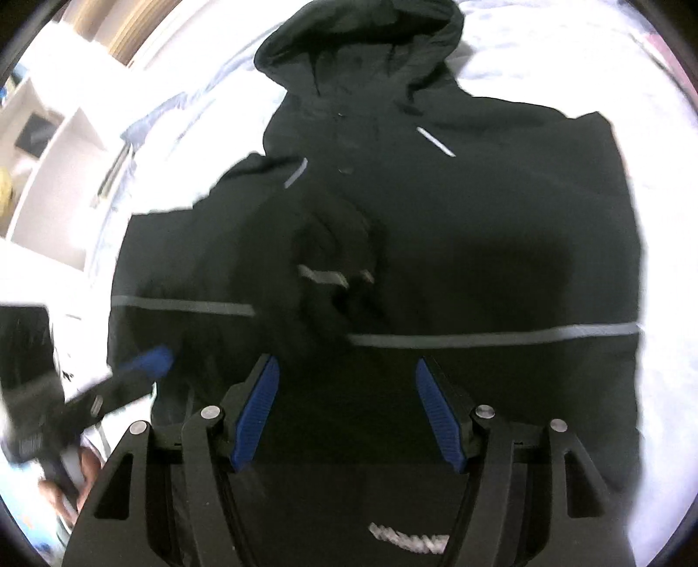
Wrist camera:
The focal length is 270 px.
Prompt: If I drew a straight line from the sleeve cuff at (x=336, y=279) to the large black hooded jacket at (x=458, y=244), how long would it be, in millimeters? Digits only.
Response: 98

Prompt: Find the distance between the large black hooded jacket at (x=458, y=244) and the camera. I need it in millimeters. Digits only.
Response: 177

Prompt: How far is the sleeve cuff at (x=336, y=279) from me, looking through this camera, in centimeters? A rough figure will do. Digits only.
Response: 21

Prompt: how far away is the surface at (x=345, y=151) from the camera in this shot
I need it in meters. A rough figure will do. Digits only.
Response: 0.23

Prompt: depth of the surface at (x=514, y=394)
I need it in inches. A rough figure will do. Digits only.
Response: 5

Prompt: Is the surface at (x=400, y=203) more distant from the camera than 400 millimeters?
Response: no

